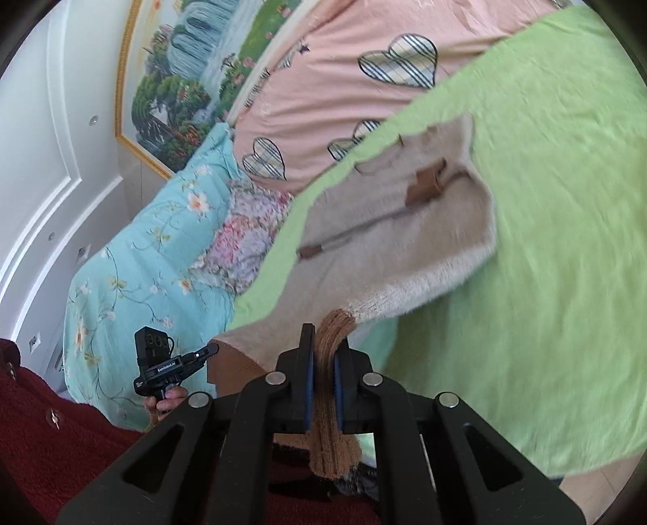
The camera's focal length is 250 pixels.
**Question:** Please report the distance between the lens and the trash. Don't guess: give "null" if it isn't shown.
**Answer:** null

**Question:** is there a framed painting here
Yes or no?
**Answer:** yes

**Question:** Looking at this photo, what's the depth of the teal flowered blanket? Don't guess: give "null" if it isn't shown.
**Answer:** The camera is 662 mm from the teal flowered blanket.

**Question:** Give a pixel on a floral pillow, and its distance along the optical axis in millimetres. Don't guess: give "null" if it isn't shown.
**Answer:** 247,238, 871 mm

